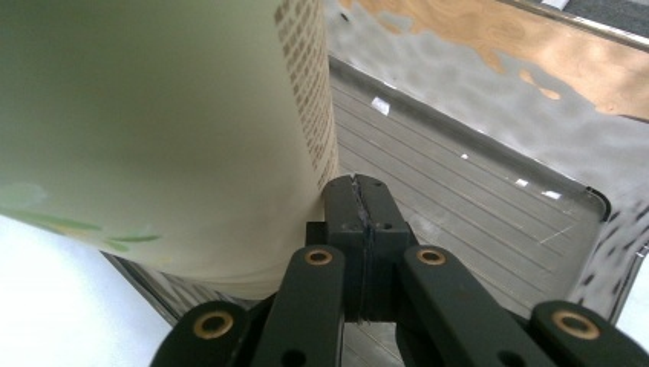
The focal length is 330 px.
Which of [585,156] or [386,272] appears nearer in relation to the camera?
[386,272]

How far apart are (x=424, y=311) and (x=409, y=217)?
108 millimetres

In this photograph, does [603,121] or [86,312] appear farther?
[86,312]

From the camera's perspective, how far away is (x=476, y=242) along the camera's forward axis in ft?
0.52

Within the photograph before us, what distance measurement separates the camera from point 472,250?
0.16 m

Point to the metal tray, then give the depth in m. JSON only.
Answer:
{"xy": [490, 190], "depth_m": 0.168}

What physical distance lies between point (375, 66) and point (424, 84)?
3.2 centimetres

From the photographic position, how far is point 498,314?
55 mm

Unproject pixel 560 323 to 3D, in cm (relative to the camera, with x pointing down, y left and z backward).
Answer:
(2.4, -4.0, -5.5)

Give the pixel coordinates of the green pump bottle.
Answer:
[153,130]

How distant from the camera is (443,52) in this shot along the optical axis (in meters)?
0.16

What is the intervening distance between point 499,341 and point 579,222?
14.4 centimetres

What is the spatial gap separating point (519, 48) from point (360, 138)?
3.35 inches

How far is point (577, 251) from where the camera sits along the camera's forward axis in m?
0.15

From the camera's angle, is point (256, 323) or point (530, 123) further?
point (530, 123)

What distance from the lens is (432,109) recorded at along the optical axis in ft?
0.62

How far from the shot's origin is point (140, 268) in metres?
0.17

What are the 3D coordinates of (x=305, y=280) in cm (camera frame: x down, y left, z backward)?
(1.9, 0.4, -6.4)

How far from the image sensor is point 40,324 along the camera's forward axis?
0.527 feet
